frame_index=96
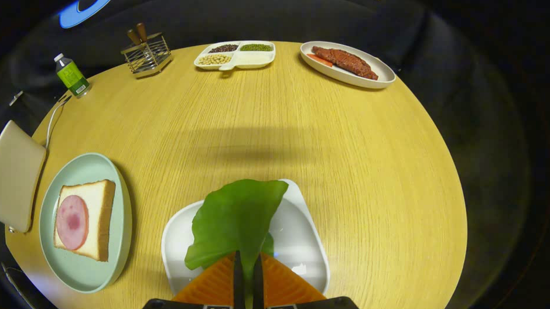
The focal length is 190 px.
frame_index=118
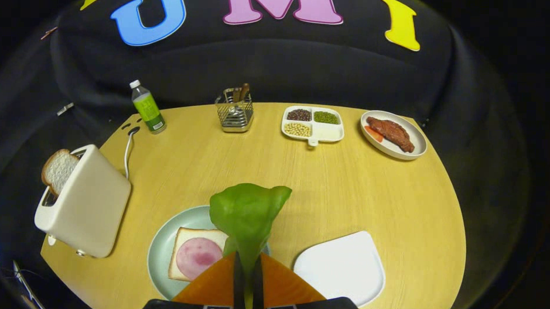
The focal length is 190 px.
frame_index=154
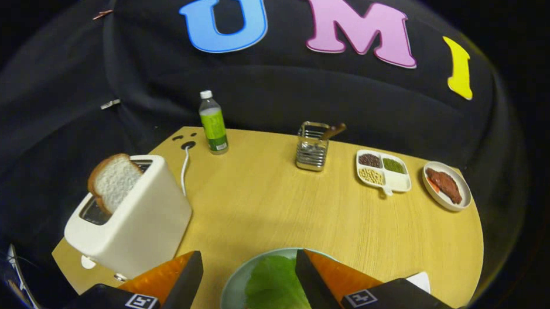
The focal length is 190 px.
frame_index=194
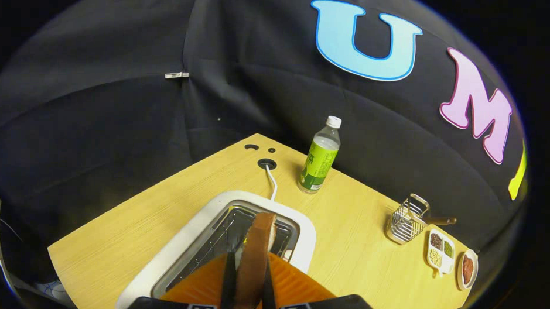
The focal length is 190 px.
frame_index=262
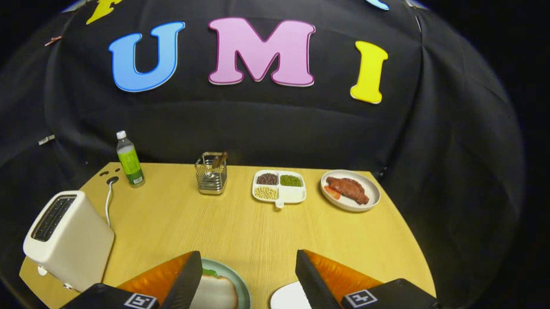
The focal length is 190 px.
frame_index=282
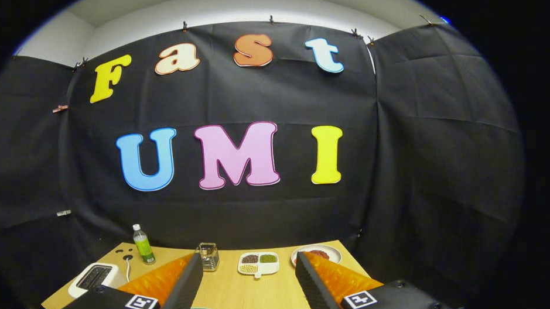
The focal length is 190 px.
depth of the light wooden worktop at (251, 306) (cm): 39.4
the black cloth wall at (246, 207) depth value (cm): 84.9
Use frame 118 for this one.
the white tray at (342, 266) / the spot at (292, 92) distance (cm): 61.9
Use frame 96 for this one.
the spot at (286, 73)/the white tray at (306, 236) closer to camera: white tray at (306, 236)
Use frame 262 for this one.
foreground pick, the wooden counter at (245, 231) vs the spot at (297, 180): wooden counter at (245, 231)
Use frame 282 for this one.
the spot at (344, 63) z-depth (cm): 97.6
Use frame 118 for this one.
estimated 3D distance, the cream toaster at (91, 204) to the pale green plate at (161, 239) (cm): 16.4
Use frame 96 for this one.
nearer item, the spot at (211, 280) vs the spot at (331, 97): spot at (211, 280)
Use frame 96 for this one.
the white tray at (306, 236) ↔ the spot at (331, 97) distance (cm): 23.9
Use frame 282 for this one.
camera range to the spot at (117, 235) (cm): 72.4
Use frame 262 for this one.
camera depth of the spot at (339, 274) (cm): 9.4
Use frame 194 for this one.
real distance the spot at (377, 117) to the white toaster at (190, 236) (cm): 58.2
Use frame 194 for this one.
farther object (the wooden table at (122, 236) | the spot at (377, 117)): spot at (377, 117)
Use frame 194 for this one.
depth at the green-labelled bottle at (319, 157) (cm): 43.8
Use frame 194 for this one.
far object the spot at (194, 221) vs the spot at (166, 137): spot at (166, 137)
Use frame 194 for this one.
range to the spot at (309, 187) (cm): 48.1
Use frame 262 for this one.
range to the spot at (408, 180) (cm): 80.2
